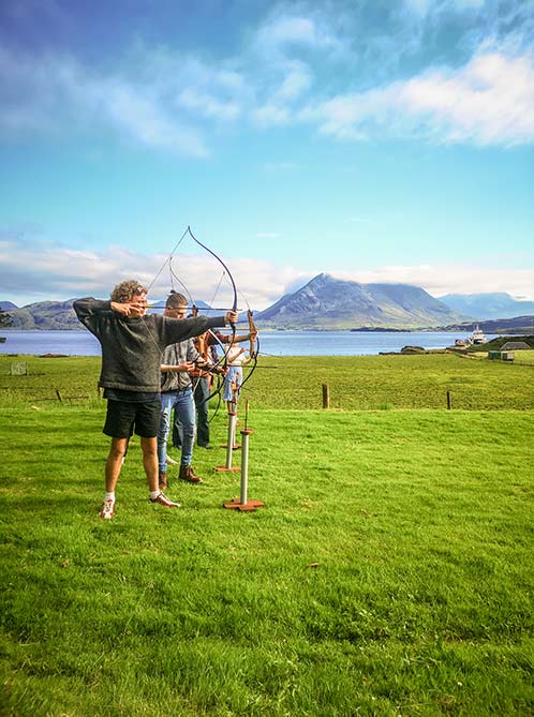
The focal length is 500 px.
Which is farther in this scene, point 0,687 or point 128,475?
point 128,475

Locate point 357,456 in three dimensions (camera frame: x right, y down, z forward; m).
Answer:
(1.55, 1.67, 8.62)

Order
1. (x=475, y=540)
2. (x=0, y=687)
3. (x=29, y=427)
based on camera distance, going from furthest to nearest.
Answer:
(x=29, y=427), (x=475, y=540), (x=0, y=687)

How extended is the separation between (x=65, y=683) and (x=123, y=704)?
1.14 feet

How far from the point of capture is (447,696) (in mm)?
2744

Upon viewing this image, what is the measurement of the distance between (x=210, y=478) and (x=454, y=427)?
269 inches

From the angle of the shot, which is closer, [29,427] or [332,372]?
[29,427]

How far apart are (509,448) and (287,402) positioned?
522 inches

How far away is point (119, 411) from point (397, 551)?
3012mm

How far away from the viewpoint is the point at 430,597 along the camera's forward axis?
12.3 ft

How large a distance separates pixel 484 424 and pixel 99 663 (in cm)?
1082

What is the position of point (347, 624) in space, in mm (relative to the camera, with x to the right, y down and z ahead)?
(546, 1793, 3387)

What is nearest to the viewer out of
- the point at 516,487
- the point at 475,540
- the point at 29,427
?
the point at 475,540

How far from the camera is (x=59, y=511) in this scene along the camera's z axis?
5367 mm

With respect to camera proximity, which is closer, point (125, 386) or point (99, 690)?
point (99, 690)

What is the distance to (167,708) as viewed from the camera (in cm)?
256

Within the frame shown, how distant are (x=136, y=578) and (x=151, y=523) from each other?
1.15 meters

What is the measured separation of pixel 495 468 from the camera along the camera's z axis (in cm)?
788

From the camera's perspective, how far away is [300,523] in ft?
17.2

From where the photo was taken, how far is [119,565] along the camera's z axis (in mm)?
4121

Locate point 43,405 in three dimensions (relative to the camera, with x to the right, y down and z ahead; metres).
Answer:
(-7.78, 1.64, 17.48)

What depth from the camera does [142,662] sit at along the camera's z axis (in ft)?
9.60

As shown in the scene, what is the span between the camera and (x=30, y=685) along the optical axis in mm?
2539
